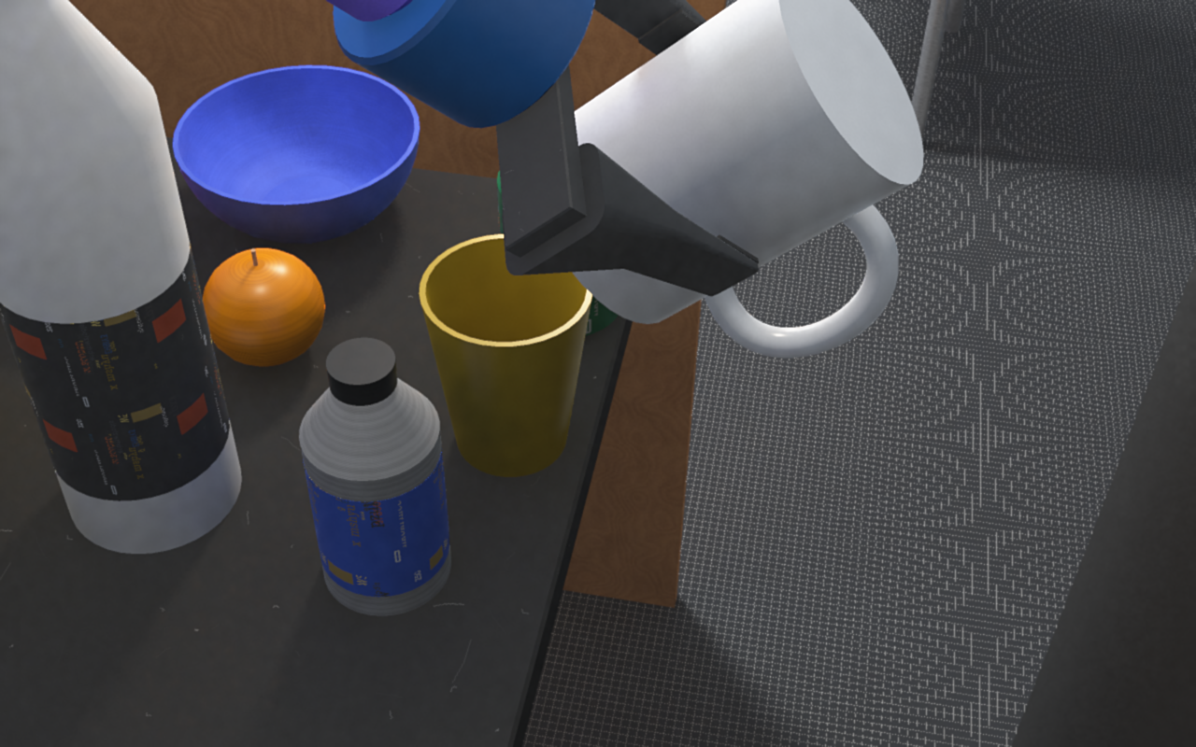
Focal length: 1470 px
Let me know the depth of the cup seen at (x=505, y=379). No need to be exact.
72 centimetres.

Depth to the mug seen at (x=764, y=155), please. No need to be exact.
41 centimetres.

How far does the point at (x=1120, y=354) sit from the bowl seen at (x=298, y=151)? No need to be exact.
139 centimetres.

